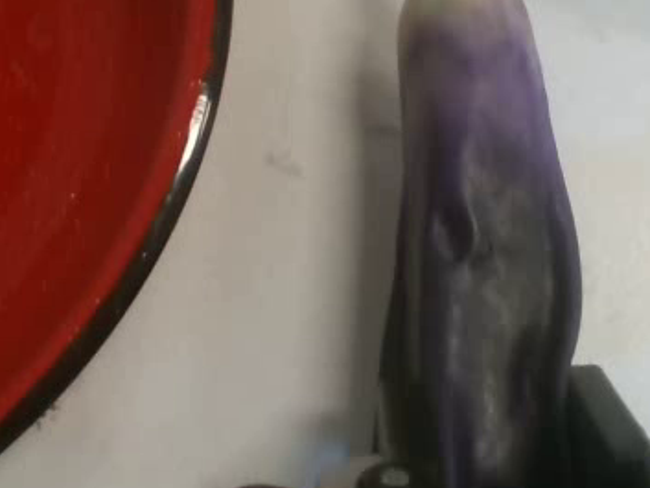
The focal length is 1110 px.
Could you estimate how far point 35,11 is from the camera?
0.755 ft

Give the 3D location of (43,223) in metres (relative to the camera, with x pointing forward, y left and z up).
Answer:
(0.222, 0.057, 0.004)

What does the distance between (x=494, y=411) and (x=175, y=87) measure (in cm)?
8.7

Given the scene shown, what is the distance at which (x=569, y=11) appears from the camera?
0.790 ft

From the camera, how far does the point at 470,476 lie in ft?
0.516

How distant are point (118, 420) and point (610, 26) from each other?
0.132 m

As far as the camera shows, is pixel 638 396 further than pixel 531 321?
Yes

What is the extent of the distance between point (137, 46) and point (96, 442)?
0.080 metres

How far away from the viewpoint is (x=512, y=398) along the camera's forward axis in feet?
0.531

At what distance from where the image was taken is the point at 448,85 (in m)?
0.175

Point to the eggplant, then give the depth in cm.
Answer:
[485,177], 17.1 cm

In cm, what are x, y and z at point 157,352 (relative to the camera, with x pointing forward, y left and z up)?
(22.3, 3.4, -2.2)

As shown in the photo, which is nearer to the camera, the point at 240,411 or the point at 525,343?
the point at 525,343

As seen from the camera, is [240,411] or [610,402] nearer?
[610,402]

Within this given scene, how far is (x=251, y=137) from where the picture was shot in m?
0.233

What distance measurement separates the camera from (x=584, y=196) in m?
0.233

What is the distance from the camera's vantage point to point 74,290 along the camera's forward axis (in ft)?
0.684

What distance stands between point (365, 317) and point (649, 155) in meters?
0.069
